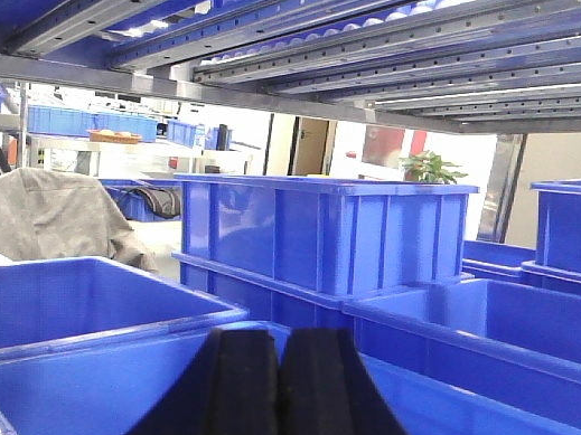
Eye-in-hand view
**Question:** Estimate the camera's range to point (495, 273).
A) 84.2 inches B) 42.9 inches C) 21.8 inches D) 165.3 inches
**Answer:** B

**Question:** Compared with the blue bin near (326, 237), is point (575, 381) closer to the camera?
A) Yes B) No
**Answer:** A

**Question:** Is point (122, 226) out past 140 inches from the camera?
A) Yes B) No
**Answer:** B

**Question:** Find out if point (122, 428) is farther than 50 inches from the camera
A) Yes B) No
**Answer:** B

